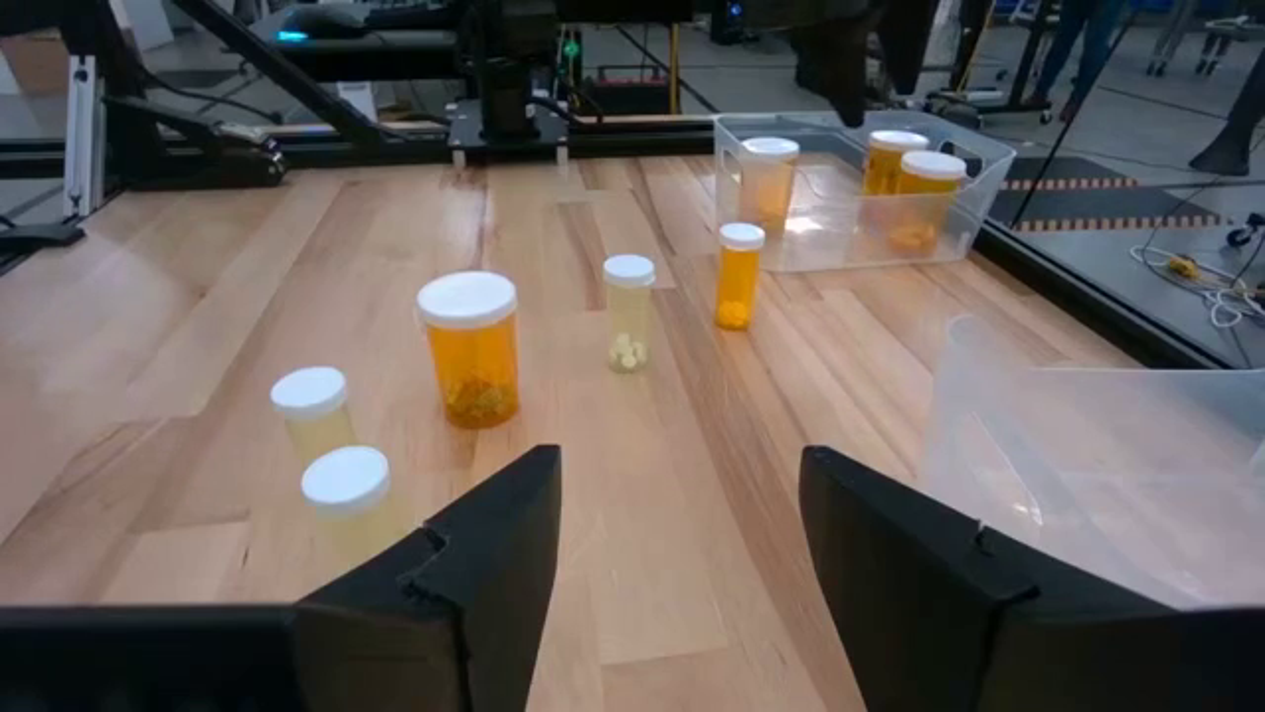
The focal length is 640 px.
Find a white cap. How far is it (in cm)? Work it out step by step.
Pixel: (467, 299)
Opposite edges: (418, 300), (514, 300)
Apparent size = 514 - 418 = 96 px
True size: about 4.5 cm
Distance = focal length * true size / apparent size = 640 * 4.5 / 96 = 30.0 cm
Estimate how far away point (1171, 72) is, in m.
4.844
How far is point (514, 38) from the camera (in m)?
0.606
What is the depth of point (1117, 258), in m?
2.614
